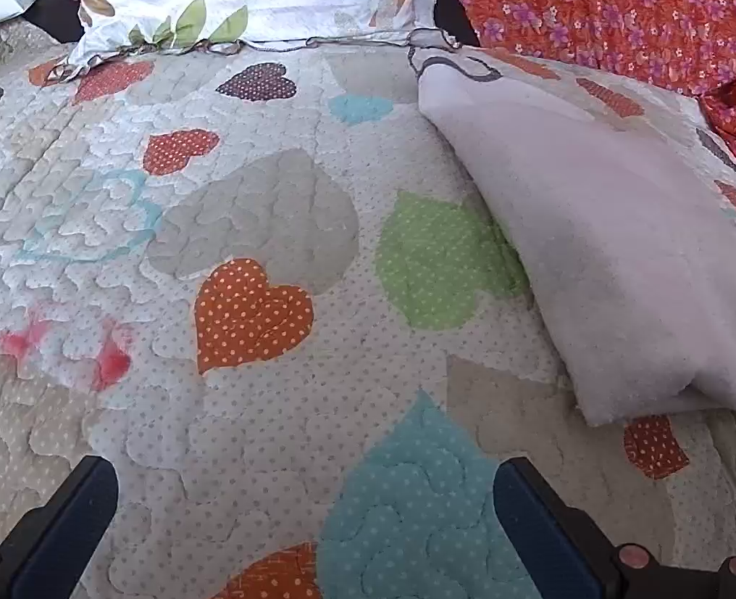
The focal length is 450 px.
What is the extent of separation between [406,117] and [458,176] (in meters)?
0.086

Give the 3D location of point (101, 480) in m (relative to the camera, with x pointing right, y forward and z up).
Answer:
(-0.064, 0.088, -0.044)

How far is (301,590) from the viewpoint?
11.7cm

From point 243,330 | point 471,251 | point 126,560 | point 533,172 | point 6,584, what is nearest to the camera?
point 6,584

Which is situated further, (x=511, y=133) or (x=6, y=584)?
(x=511, y=133)

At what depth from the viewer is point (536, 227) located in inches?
7.50

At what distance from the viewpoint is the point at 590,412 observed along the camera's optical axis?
14.9cm

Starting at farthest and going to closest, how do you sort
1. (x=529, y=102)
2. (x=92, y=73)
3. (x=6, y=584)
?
(x=92, y=73), (x=529, y=102), (x=6, y=584)

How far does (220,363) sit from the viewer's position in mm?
170

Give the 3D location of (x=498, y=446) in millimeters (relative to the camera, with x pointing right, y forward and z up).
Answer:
(50, 156, -53)

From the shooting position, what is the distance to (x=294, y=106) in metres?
0.332

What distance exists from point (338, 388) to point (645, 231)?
0.516 feet

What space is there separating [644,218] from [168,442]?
0.764ft

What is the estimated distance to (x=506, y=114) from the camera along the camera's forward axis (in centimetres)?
25.0

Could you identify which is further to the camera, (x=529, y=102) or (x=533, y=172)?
(x=529, y=102)

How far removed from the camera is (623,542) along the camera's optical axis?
131 millimetres

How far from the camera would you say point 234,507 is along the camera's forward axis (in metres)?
0.132

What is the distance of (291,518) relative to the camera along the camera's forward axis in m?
0.132

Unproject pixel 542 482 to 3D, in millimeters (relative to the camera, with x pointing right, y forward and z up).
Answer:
(43, 95, -42)

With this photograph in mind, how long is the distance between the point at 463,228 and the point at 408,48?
0.302 m

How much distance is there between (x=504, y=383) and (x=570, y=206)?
0.270ft

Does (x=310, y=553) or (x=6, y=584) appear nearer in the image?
(x=6, y=584)

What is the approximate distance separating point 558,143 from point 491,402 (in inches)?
5.92
